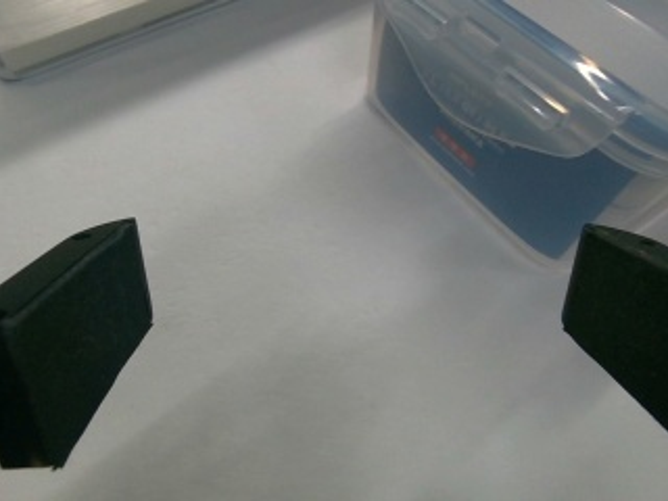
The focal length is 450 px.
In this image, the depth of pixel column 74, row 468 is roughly 11.6 centimeters.
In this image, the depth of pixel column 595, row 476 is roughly 12.2 centimeters.
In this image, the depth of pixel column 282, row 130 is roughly 18.4 centimeters.
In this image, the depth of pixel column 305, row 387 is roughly 13.1 centimeters.
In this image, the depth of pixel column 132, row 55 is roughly 20.4 centimeters.
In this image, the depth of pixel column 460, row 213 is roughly 16.6 centimeters.
